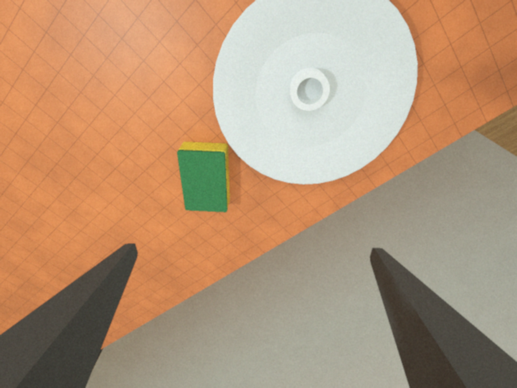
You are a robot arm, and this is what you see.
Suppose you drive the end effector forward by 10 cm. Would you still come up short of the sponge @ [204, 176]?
yes

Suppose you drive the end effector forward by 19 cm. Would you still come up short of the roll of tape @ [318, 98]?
yes

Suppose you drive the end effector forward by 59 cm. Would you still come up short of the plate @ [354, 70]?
no

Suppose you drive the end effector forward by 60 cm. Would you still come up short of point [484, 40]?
no

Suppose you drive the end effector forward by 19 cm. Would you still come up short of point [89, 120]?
yes

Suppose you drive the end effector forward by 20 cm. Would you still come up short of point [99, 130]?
yes

